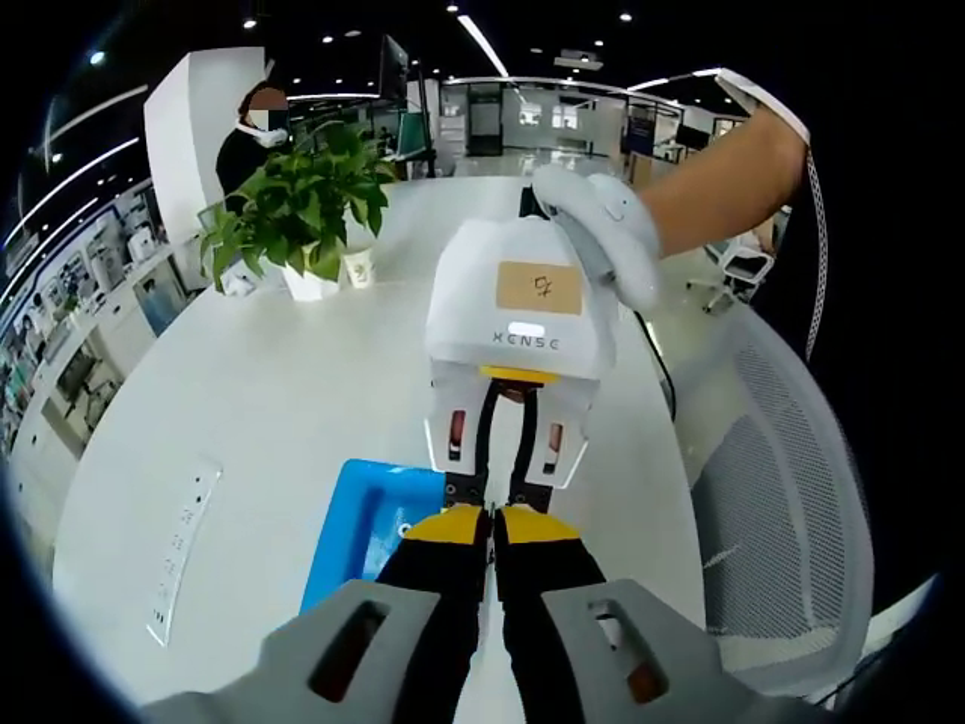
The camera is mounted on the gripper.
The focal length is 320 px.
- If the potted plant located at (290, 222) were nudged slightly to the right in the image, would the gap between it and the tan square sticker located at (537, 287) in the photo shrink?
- yes
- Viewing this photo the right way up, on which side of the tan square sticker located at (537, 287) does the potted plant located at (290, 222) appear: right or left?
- left
